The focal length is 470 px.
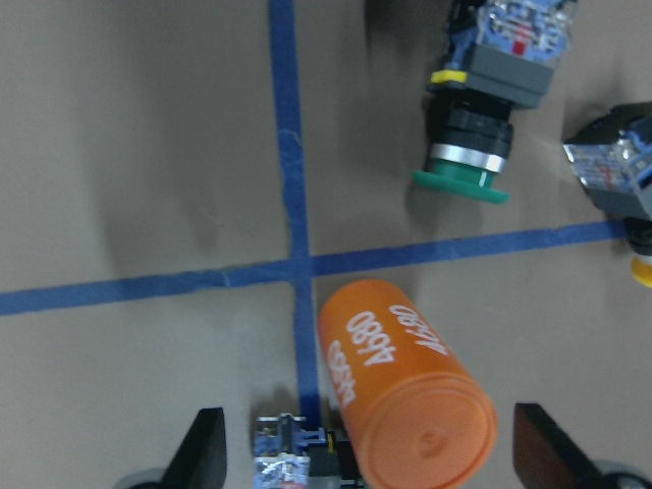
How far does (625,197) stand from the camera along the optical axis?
0.20 meters

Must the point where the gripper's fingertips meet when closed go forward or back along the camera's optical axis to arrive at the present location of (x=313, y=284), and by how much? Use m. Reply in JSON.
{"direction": "forward", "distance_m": 0.051}

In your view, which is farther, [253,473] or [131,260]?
[253,473]

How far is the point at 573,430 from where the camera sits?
0.27 metres

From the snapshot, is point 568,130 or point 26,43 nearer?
point 26,43

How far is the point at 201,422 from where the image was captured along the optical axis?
135 mm

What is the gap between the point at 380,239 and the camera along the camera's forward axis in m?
0.21

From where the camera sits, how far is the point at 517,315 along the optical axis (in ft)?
0.77

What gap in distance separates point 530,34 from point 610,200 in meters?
0.09

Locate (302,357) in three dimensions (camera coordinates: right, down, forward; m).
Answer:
(-0.012, 0.052, 0.221)

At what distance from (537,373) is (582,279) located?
0.179ft

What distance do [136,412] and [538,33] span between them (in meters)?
0.23

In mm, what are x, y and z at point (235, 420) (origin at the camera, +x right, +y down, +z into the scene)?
(-44, 82, 224)

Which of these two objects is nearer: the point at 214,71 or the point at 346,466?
the point at 214,71

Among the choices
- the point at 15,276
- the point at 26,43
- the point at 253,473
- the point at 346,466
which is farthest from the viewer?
the point at 253,473

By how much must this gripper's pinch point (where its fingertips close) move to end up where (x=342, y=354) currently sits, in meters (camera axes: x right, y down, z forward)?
(-0.007, -0.017, 0.015)

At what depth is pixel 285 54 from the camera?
18.1cm

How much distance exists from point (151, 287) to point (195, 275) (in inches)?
0.73

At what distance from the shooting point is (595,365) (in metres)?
0.26

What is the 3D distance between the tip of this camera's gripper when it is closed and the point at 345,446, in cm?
6.8

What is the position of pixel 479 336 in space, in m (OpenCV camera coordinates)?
(0.075, 0.045, 0.235)

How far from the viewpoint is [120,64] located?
0.563ft

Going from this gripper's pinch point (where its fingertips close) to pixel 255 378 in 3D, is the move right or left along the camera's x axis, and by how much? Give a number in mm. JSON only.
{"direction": "left", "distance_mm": 47}

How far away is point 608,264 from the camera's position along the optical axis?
9.35 inches

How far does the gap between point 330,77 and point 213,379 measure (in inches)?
5.55

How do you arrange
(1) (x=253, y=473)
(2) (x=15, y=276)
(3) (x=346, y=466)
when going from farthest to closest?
(1) (x=253, y=473) → (3) (x=346, y=466) → (2) (x=15, y=276)

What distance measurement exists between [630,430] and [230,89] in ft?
0.94
